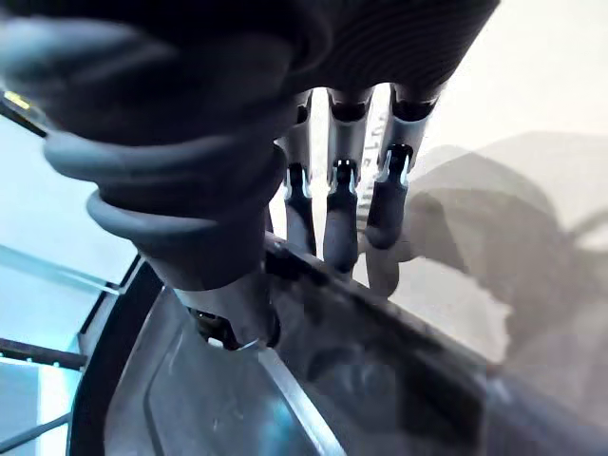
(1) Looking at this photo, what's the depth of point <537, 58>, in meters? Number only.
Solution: 0.132
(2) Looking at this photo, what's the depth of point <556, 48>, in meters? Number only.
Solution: 0.128
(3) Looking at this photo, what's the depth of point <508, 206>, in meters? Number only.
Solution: 0.120
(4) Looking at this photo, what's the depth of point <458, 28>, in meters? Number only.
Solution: 0.064
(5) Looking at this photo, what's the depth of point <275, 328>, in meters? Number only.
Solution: 0.114
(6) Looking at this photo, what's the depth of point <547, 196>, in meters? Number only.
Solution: 0.112
